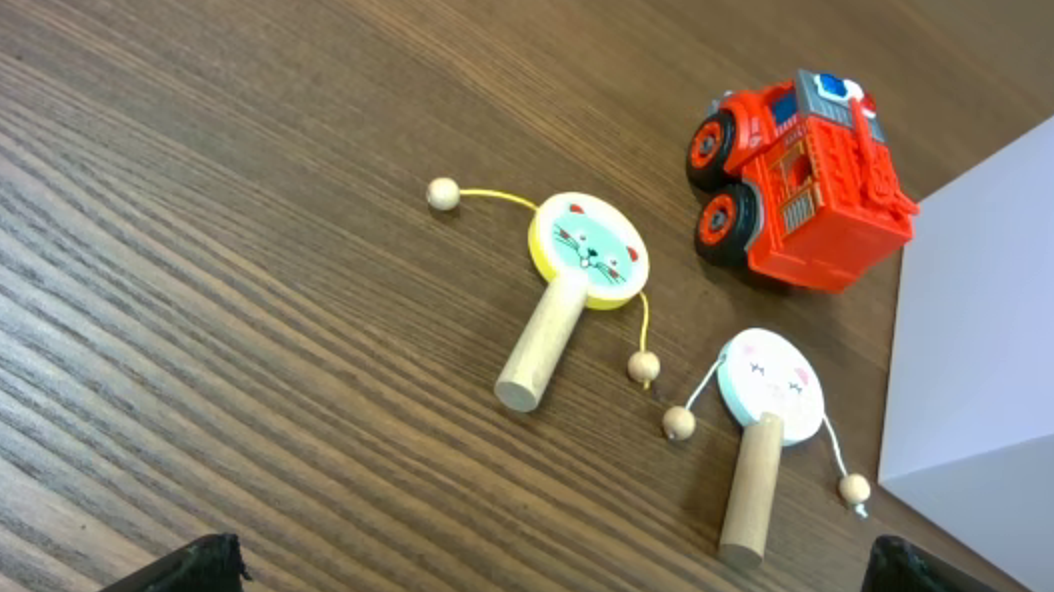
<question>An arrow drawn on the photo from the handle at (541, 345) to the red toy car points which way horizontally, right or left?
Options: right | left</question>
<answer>right</answer>
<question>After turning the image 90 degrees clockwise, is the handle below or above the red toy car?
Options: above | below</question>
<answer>above</answer>
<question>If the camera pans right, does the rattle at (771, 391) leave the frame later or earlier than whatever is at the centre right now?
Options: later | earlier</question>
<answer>later</answer>
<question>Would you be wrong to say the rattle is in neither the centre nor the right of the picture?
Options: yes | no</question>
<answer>yes</answer>
